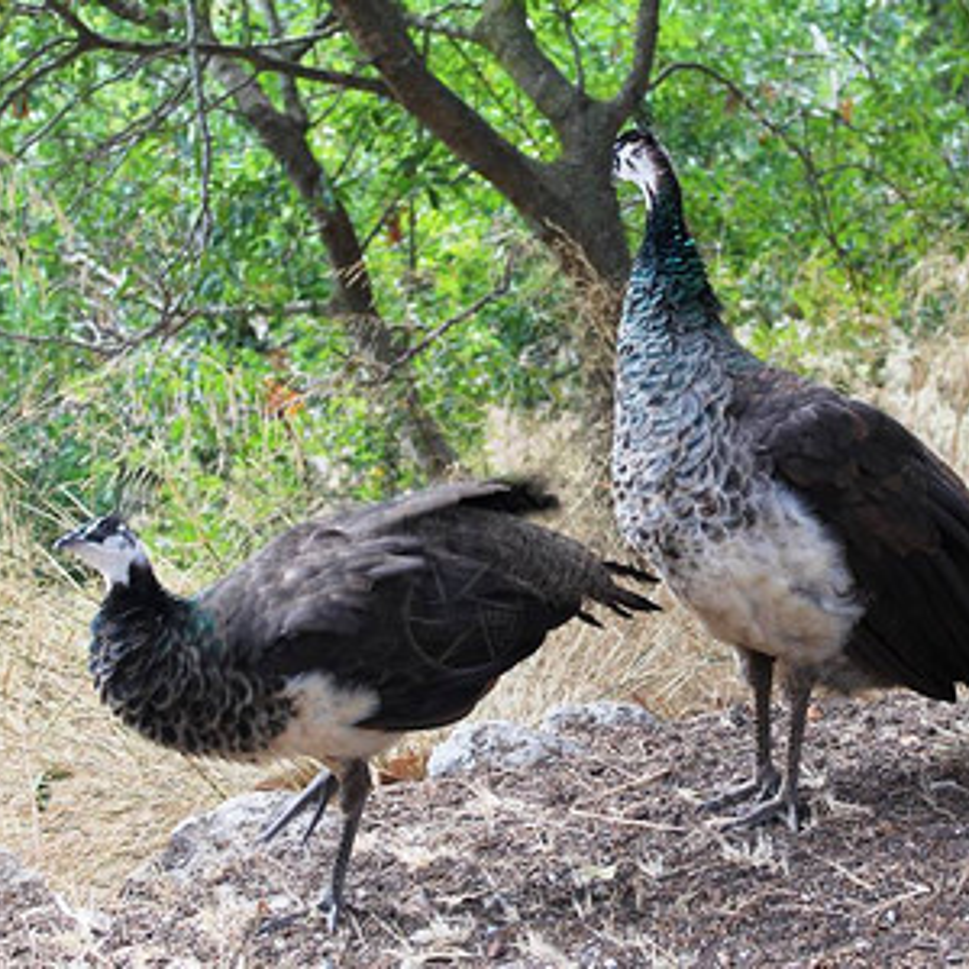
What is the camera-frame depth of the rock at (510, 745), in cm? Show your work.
Edges: (426, 763), (576, 747)
Real span parallel to the image plane: about 38.7 cm
Apparent span = sqrt((576 - 426)^2 + (763 - 747)^2) = 151 px
Focal length: about 1870 px
Distance from the camera = focal length * real span / apparent span = 1870 * 38.7 / 151 = 479.3 cm
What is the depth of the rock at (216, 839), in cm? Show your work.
Edges: (139, 872), (292, 798)
Real span parallel to the image plane: about 40.3 cm
Apparent span = sqrt((292 - 139)^2 + (872 - 798)^2) = 170 px
Distance from the camera = focal length * real span / apparent span = 1870 * 40.3 / 170 = 443.3 cm
